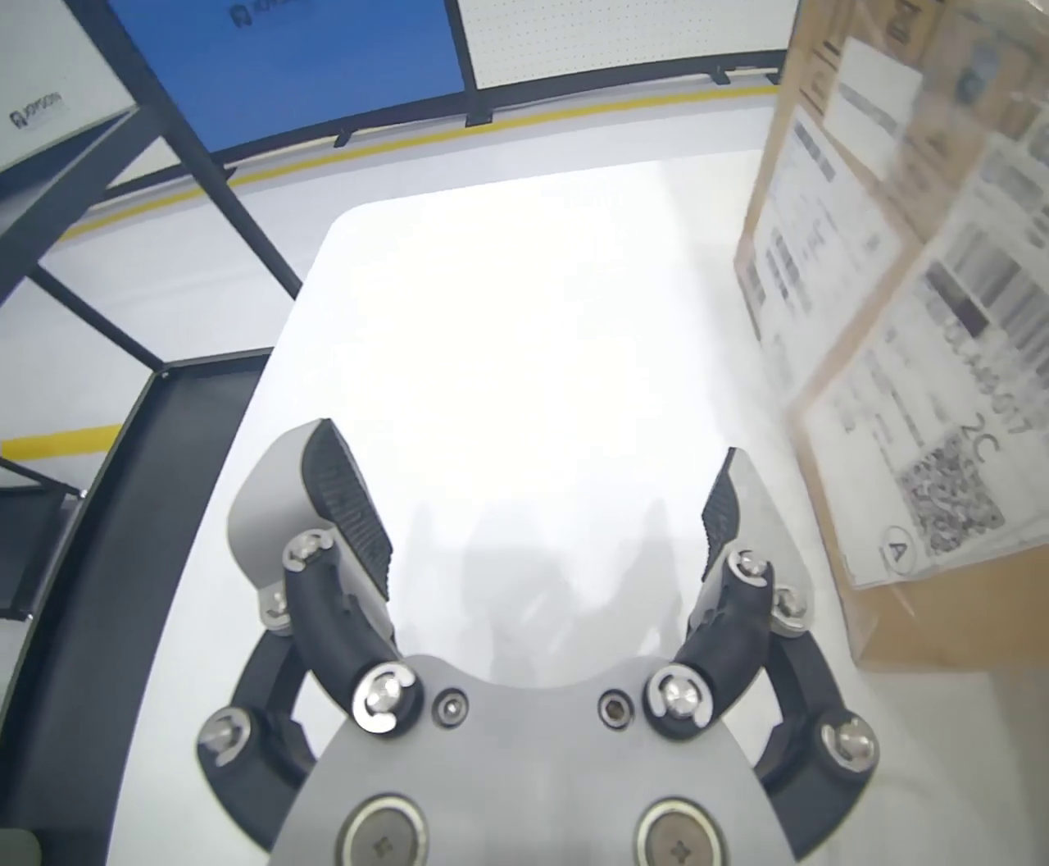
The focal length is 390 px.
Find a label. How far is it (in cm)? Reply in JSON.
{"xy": [824, 244], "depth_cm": 15.1}
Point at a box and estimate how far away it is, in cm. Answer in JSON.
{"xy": [894, 251], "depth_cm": 11.3}
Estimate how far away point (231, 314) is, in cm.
137.5
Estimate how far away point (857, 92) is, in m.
0.12
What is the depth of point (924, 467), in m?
0.11
